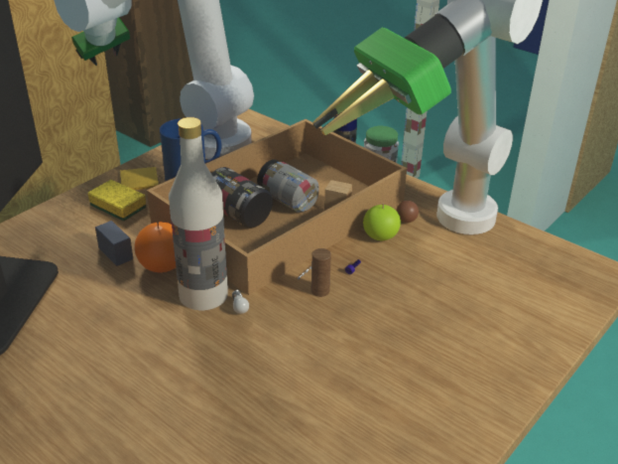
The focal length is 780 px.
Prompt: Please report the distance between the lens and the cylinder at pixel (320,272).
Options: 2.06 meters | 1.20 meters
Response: 1.20 meters

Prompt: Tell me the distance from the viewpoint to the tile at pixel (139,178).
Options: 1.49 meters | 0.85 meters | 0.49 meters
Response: 1.49 meters

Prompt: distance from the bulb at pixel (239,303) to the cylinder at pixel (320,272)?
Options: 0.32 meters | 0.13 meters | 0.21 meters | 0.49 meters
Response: 0.13 meters

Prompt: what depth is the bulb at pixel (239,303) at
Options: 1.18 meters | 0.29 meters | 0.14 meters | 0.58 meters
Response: 1.18 meters

